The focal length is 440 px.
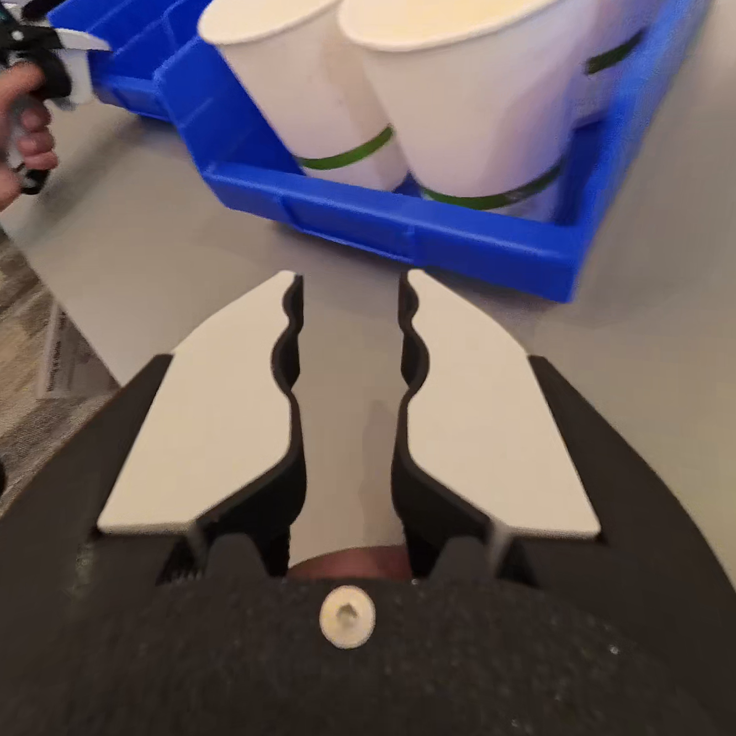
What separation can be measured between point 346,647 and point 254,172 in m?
0.225

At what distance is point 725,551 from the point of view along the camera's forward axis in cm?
14.4

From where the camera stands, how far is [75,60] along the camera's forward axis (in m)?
0.351

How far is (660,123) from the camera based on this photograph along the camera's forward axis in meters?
0.222

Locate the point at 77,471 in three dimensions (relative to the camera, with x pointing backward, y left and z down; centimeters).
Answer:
(-7.0, 4.6, 1.5)

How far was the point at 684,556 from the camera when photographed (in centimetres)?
6.5

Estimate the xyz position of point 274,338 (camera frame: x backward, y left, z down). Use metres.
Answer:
(-0.096, 0.021, -0.007)

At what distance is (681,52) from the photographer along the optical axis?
21.9 cm

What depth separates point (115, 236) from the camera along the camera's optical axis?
32.6 cm

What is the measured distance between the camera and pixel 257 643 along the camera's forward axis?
5.1cm

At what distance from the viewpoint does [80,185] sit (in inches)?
15.23

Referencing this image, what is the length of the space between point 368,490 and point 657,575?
128mm

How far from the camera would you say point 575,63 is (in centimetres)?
13.8

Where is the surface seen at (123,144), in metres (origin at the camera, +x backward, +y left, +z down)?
(-0.400, 0.242, -0.221)
